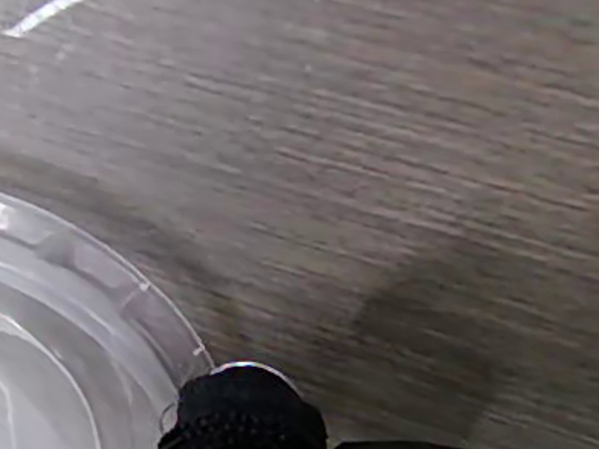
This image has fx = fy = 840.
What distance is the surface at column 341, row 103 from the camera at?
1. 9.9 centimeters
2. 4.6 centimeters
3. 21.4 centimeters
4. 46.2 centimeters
1.
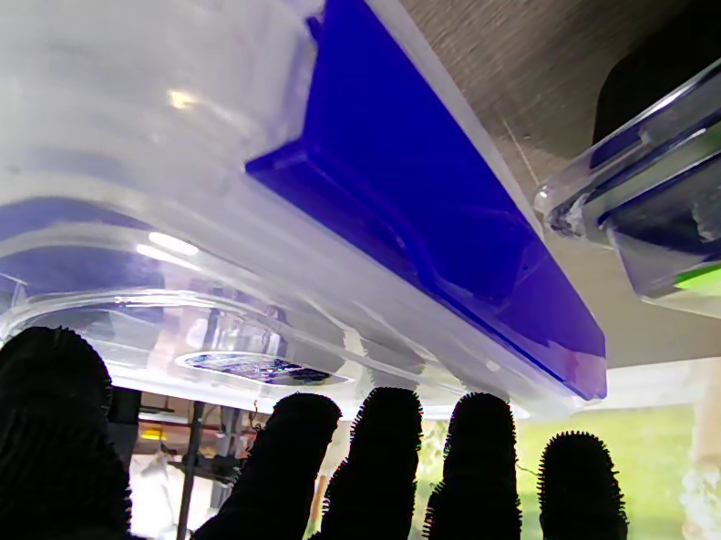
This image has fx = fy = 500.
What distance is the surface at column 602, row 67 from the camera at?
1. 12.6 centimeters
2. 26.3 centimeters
1.
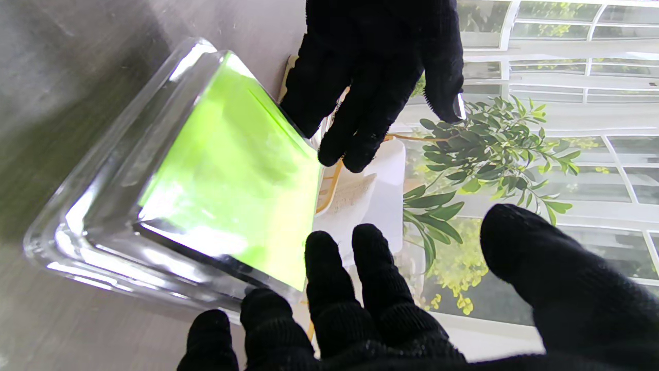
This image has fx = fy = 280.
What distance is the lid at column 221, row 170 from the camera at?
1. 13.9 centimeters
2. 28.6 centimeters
1.
